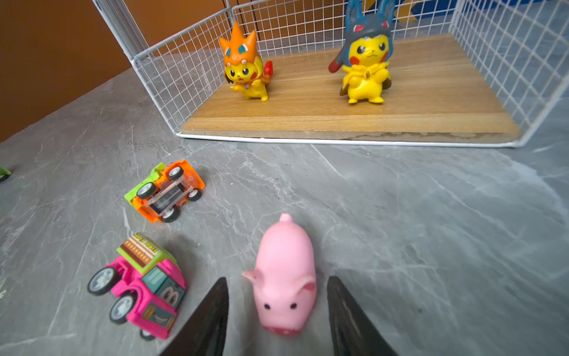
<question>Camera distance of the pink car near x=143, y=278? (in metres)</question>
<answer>0.104 m</answer>
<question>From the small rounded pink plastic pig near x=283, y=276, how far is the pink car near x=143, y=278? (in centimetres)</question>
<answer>7.4 cm</answer>
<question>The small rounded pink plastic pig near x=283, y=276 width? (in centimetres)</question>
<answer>3.1 cm</answer>
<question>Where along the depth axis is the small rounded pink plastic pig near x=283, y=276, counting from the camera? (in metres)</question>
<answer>0.089 m</answer>
